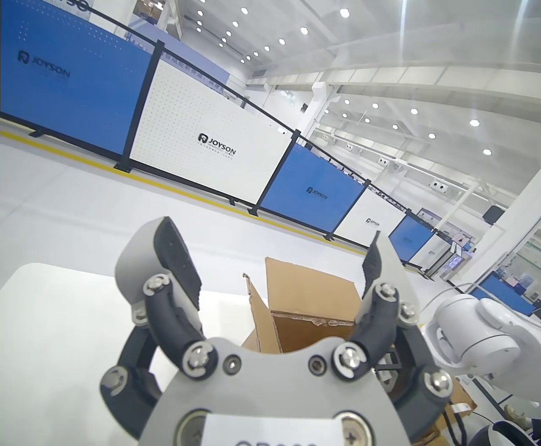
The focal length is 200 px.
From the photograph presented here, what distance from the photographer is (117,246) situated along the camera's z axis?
1197 millimetres

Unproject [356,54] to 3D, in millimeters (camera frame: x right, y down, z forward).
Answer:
(2973, -6290, 7173)

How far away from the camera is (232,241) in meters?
1.91

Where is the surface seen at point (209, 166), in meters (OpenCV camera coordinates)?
(-0.722, -0.621, 2.202)

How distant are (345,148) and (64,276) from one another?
31.926ft

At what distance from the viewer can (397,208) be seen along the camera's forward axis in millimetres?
3533

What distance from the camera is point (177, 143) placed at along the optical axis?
1.98 m

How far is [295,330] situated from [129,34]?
8.572 ft

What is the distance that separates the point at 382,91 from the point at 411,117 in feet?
5.04

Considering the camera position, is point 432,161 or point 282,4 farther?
point 432,161

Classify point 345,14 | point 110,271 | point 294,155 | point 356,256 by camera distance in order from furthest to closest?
point 345,14
point 356,256
point 294,155
point 110,271

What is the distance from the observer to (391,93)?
24.354ft

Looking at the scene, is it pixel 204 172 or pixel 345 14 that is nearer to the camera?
pixel 204 172

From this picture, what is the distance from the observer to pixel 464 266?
5628 mm

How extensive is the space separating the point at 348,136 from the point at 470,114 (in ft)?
13.71

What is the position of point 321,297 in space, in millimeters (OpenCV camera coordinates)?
(105, 172, 460)

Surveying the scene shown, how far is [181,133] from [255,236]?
1.28m

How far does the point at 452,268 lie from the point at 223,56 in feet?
36.33

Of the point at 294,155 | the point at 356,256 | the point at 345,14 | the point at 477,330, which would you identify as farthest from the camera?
the point at 345,14

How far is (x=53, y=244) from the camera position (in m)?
0.99

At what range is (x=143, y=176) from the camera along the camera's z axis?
2.01 m

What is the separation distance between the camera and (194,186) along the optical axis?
2280mm

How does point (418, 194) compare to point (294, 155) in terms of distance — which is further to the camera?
point (418, 194)
